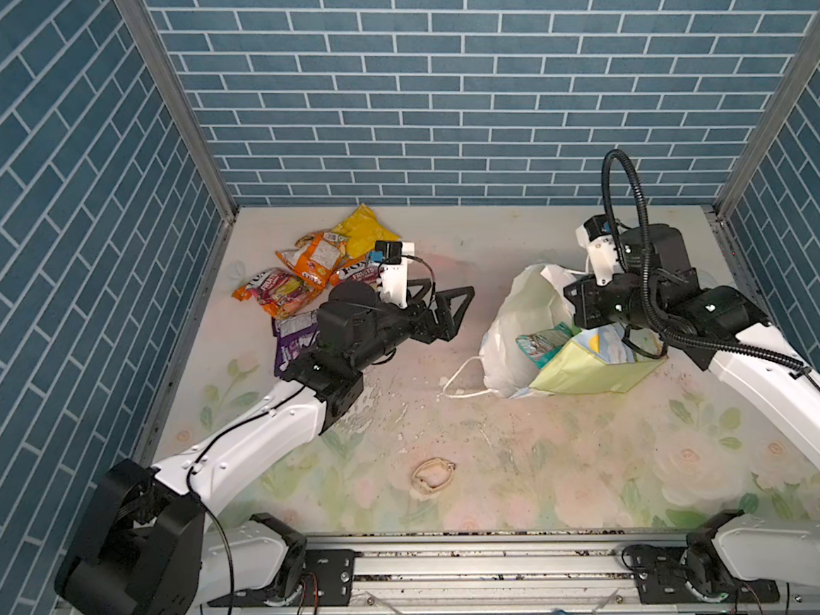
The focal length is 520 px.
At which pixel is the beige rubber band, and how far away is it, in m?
(422, 488), 0.820 m
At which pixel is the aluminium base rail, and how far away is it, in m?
(426, 571), 0.769 m
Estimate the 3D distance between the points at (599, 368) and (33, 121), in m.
0.857
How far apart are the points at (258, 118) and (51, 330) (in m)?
0.561
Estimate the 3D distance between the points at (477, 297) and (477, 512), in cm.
34.6
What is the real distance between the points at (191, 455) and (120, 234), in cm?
56.3
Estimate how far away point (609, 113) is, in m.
1.093
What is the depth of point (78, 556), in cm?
42.3
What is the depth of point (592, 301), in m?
0.690
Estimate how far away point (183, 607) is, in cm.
44.9
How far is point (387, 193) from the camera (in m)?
1.265
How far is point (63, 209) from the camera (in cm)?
75.1
